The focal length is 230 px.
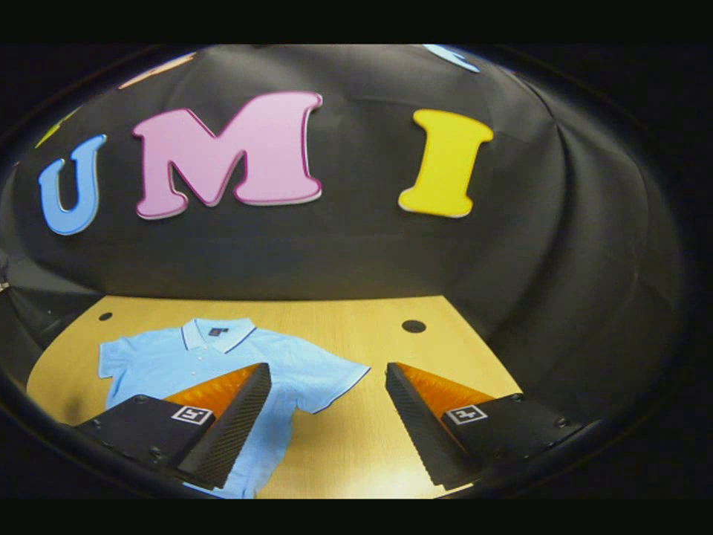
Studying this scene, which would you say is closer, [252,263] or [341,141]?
[341,141]

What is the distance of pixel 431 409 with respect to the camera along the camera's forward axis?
3.09 inches

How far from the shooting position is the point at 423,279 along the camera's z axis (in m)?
0.599

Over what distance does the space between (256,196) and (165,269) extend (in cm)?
36.2

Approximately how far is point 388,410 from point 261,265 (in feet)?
1.434

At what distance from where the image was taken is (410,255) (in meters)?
0.541

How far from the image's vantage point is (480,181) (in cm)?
41.6

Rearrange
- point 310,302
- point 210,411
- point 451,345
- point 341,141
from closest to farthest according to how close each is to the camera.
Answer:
point 210,411 < point 341,141 < point 451,345 < point 310,302

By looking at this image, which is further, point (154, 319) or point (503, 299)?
point (503, 299)

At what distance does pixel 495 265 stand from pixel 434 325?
29.1cm

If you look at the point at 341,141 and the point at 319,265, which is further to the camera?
the point at 319,265

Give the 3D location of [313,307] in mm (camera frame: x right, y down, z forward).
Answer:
(-113, 118, 579)

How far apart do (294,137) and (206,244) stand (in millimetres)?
330

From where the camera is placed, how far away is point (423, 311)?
1.905 ft

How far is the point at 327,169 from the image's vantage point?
0.374 meters

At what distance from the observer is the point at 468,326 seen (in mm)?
514

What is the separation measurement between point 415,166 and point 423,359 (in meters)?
0.434

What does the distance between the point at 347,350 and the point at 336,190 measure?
358mm

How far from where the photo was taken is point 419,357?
40.9cm

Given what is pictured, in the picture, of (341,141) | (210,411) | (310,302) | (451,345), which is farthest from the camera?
(310,302)

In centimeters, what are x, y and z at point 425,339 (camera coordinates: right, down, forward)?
(16.2, 17.9, 46.8)

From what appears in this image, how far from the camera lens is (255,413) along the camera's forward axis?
0.294 feet

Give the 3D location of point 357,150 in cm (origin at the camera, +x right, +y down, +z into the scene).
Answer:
(1.0, -24.3, 35.5)
